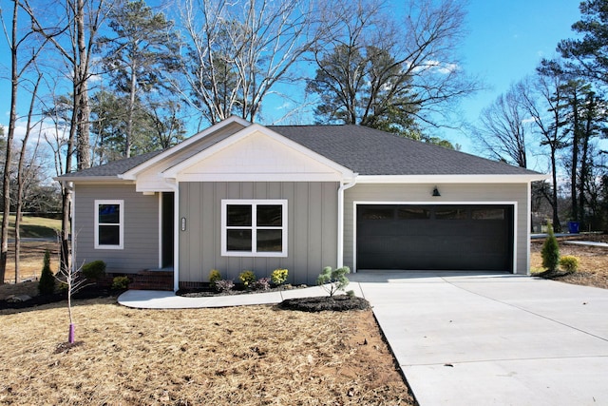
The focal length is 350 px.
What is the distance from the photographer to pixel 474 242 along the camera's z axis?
967 cm

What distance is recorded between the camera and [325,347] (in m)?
4.44

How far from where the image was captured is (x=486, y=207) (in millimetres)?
9562

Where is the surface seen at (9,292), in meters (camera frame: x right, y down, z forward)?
(-8.28, 2.52, 9.80)

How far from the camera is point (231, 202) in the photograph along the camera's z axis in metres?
8.11

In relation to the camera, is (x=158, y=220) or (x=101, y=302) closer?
(x=101, y=302)

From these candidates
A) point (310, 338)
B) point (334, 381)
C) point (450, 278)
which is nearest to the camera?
point (334, 381)

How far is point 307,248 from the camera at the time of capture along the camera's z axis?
8016 millimetres

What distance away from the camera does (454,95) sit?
22688 millimetres

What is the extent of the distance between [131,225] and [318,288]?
576cm

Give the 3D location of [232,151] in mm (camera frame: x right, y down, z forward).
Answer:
(-1672, -1196, 8109)

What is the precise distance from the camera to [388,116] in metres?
23.6

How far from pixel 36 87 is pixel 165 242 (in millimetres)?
9561

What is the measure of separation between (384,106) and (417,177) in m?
15.5

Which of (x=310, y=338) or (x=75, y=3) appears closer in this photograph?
(x=310, y=338)

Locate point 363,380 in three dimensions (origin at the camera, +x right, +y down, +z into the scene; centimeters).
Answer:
(61, 181, 355)

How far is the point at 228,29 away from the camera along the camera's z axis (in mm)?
20984

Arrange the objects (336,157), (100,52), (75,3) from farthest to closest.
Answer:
(100,52)
(75,3)
(336,157)

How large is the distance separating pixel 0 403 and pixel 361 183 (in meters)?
8.06

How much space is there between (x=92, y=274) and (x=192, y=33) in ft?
52.9

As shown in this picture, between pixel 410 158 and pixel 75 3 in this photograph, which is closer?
pixel 410 158

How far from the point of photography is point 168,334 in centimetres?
516

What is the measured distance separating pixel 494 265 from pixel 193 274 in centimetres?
805
